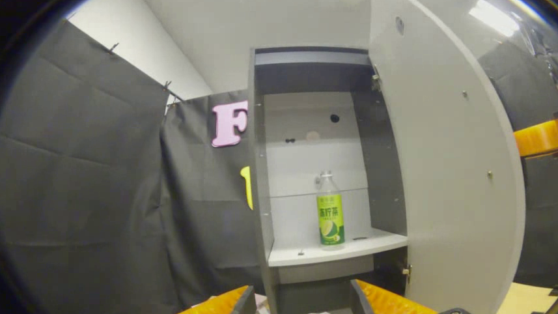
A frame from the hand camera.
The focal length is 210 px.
Measured in 3D, the distance from the point at column 223, row 49 to the shelf at pixel column 336, row 252 is 288.8 cm.
The z-distance from the camera to the shelf at pixel column 336, row 252 is 43.1 cm.
The range from the camera to the green-labelled bottle at pixel column 331, row 212 is 48.4 cm.
In the depth comparison of the cabinet door at pixel column 441, row 154 and the point at column 198, row 257, the closer one is the cabinet door at pixel column 441, row 154.
Comparing the point at column 303, row 248 and the point at column 162, row 182, the smaller distance from the camera belongs to the point at column 303, row 248.
Comparing the point at column 374, row 268 with the point at column 223, row 49, the object at greater depth is the point at column 223, row 49.
From the look of it, the point at column 472, row 137 is 22.0 cm from the camera.
